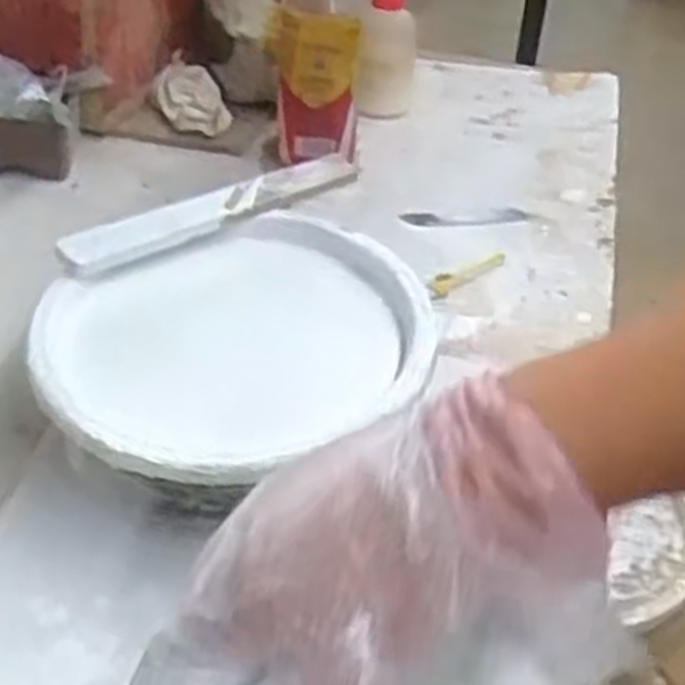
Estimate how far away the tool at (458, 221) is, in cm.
88.9
